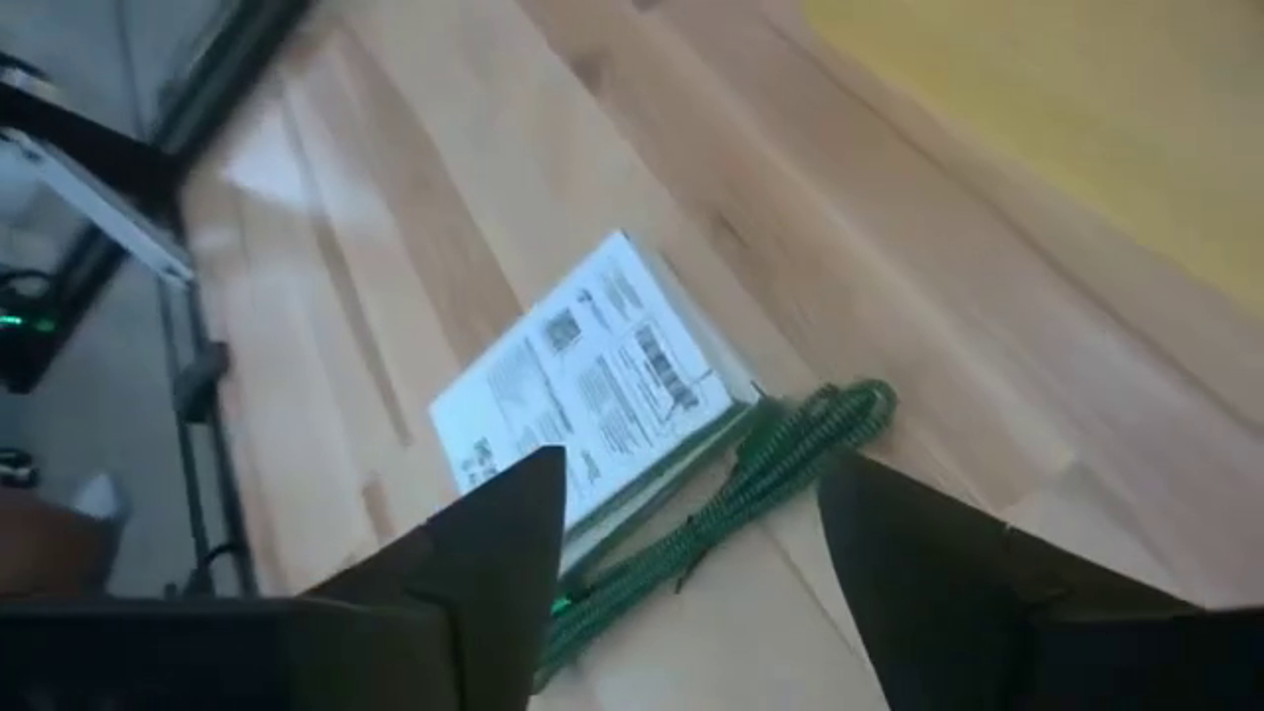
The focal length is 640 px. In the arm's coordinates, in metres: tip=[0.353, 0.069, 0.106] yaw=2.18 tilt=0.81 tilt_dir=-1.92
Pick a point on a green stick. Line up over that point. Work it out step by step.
Green stick: pixel (741, 492)
Going straight down, the gripper lands at: (861, 503)
Gap right in the picture ≈ -0.034 m
Gap up in the picture ≈ 0.003 m
Picture right, in the arm's axes = (cos(yaw), sin(yaw)) = (cos(2.18), sin(2.18)) = (-0.572, 0.820)
Picture up, in the arm's axes = (-sin(yaw), cos(yaw)) = (-0.820, -0.572)
Move = gap right × picture right + gap up × picture up = -0.034 × (-0.572, 0.820) + 0.003 × (-0.820, -0.572) = (0.017, -0.030) m
Goal = tip + move = (0.353, 0.069) + (0.017, -0.030) = (0.370, 0.039) m
Distance to move = √(0.017² + (-0.030)²) = 0.034 m
Lined up already (within 0.02 m)? 0.034 ≥ 0.02, so no
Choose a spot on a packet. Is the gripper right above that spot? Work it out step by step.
Packet: pixel (583, 376)
Going straight down, the gripper lands at: (861, 503)
Gap right in the picture ≈ -0.087 m
Gap up in the picture ≈ 0.046 m
Picture right, in the arm's axes = (cos(yaw), sin(yaw)) = (cos(2.18), sin(2.18)) = (-0.572, 0.820)
Picture up, in the arm's axes = (-sin(yaw), cos(yaw)) = (-0.820, -0.572)
Move = gap right × picture right + gap up × picture up = -0.087 × (-0.572, 0.820) + 0.046 × (-0.820, -0.572) = (0.012, -0.098) m
Goal = tip + move = (0.353, 0.069) + (0.012, -0.098) = (0.365, -0.029) m
Distance to move = √(0.012² + (-0.098)²) = 0.099 m
Lined up (within 0.02 m)? 0.099 ≥ 0.02, so no
